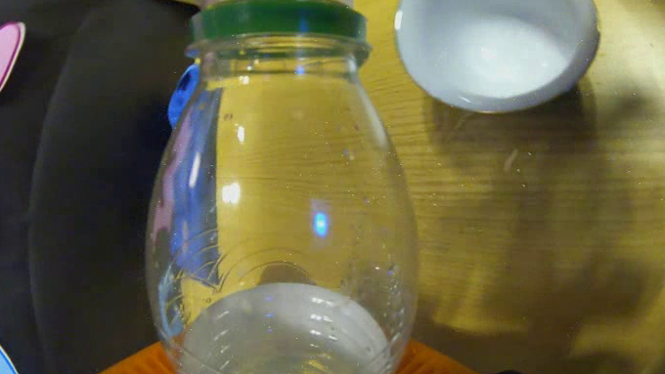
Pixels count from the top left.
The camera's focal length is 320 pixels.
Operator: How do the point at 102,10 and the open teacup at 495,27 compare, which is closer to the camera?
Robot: the open teacup at 495,27
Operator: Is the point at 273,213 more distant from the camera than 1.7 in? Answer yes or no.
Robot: yes
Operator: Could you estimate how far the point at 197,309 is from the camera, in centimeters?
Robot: 7.0 cm
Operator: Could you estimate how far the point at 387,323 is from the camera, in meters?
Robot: 0.081 m
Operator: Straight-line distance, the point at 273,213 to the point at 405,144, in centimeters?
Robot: 13.5 cm
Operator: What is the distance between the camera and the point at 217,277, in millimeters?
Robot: 69 mm
